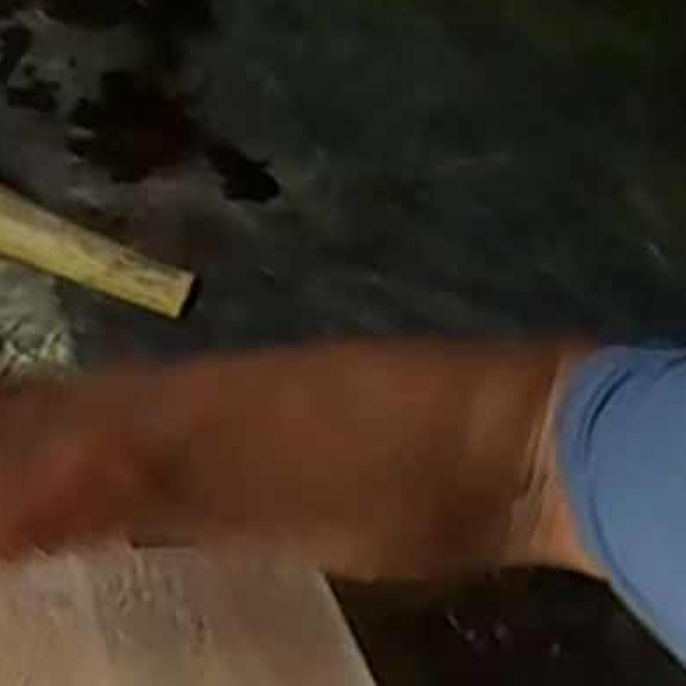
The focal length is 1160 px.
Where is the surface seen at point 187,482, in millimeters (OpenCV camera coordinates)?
(-48, 43, 354)

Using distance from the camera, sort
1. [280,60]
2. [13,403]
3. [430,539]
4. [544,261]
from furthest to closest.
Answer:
1. [280,60]
2. [544,261]
3. [430,539]
4. [13,403]

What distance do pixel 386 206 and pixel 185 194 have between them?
0.900 feet

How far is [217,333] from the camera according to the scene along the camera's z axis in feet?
4.367

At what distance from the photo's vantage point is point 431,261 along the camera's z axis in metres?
1.448

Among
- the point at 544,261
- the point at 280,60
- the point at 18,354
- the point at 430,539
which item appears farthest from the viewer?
the point at 280,60

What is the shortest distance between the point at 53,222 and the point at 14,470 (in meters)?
0.309

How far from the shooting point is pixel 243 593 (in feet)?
1.502

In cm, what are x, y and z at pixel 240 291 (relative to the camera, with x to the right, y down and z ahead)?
(-12.1, -6.1, 134.7)

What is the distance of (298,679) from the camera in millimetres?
443

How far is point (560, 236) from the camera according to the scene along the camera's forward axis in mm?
1432

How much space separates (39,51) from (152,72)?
8.03 inches

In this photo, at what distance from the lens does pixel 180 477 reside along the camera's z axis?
1.158 feet

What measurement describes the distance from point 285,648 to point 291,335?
34.64 inches

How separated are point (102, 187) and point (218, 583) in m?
1.011

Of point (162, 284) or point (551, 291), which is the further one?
point (551, 291)

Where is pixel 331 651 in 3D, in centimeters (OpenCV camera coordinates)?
(-0.5, 12.2, 45.7)

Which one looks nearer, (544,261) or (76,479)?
(76,479)

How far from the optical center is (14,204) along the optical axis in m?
0.615

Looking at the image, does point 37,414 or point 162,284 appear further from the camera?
point 162,284

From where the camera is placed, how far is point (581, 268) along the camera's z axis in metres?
1.379

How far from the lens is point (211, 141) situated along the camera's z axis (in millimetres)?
1564

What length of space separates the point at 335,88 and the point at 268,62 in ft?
0.364
